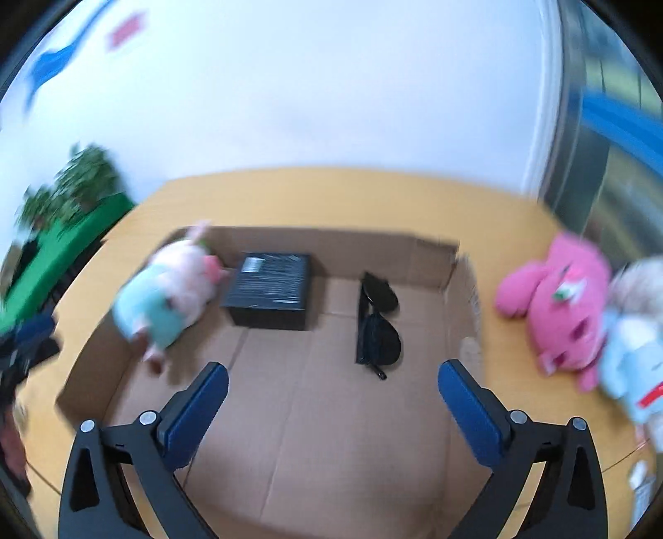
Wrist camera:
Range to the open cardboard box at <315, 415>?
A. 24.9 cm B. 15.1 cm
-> A
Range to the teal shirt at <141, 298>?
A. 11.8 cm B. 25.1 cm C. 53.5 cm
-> B
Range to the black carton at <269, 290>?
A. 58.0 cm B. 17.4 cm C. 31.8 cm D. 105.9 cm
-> C
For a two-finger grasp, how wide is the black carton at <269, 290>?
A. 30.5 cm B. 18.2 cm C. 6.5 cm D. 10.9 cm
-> D
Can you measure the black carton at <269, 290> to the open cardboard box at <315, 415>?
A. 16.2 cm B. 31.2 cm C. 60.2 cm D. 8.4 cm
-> A
